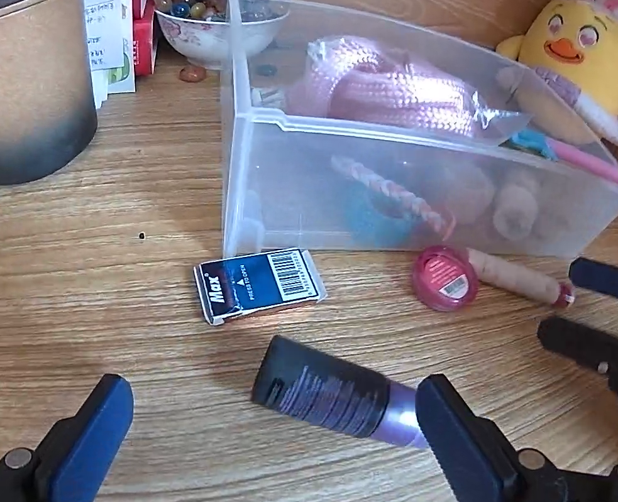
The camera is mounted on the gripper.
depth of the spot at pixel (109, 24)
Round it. Maybe 0.20 metres.
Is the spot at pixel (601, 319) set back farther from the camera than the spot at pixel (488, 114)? yes
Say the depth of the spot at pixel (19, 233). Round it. The depth is 0.15 metres.
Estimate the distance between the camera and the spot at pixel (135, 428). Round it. Somewhere near 0.12 metres.
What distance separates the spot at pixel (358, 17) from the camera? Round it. 0.23 metres or so.
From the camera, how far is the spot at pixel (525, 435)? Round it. About 0.15 metres from the camera.
